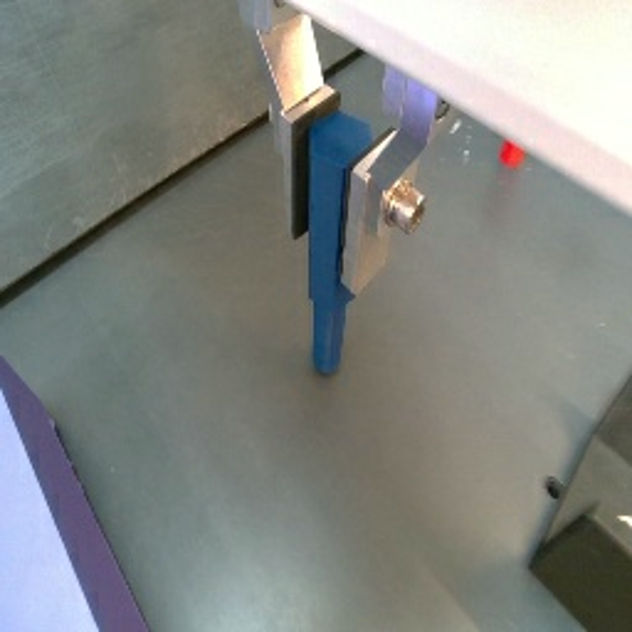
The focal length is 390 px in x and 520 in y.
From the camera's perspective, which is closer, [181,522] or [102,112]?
[181,522]

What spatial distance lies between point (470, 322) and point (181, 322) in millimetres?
164

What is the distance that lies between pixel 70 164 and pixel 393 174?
223mm

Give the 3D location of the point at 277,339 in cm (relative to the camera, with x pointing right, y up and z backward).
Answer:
(-1.7, -0.9, -21.5)

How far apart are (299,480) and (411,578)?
0.06 m

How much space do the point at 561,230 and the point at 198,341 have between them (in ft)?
0.77

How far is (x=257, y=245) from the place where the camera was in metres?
0.25

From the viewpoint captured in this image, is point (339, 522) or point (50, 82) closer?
point (339, 522)

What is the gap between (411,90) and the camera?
10.3 cm

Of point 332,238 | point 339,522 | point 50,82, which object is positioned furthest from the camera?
point 50,82

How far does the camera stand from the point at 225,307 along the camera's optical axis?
0.23 meters

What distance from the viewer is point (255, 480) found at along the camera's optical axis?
0.18 m

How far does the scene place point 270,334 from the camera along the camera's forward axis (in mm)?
216

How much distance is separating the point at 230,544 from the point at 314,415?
0.191 ft

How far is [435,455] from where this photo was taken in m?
0.18

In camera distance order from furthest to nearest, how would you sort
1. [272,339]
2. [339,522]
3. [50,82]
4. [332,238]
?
[50,82] > [272,339] > [339,522] > [332,238]

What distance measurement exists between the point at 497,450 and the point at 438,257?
3.81 inches

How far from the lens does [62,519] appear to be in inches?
4.93

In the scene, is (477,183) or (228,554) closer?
(228,554)

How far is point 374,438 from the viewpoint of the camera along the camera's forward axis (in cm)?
18.5

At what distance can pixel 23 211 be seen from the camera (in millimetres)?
233

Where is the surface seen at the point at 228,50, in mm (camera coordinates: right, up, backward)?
(-62, 156, -298)

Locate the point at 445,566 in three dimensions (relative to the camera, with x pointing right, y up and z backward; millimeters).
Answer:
(56, -76, -157)
